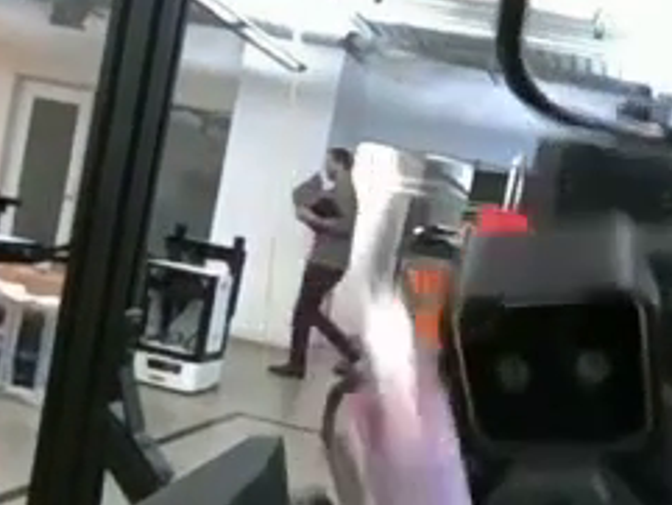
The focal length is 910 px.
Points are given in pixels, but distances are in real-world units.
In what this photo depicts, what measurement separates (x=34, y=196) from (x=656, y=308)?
5404 millimetres

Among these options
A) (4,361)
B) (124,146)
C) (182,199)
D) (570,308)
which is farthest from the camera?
(182,199)

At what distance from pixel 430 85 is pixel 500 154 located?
552 millimetres

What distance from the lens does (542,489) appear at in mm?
210

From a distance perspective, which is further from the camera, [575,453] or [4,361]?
[4,361]

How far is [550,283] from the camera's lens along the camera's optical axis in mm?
204

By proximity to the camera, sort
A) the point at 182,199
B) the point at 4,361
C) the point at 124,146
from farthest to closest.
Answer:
the point at 182,199, the point at 4,361, the point at 124,146

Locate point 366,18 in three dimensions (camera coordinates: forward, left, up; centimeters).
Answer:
(510.4, -18.8, 129.0)

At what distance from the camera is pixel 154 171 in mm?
563

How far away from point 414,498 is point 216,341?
5.182m

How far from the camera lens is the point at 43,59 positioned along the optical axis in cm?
532.5

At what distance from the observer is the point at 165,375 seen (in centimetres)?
514.8

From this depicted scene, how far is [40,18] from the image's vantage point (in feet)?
17.434

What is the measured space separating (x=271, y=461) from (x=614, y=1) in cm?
455.3

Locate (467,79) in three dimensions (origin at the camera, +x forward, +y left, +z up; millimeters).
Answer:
(5087, -750, 966)

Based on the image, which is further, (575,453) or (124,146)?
(124,146)

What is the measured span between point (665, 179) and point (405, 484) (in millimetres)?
173

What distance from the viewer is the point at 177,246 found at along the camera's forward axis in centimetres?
536.1

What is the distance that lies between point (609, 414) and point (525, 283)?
3.7 centimetres

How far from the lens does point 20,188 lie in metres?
5.310

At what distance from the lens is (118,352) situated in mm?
555

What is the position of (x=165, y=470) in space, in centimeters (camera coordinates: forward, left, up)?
(55.5, 10.2, -13.3)

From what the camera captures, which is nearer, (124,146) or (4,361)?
(124,146)
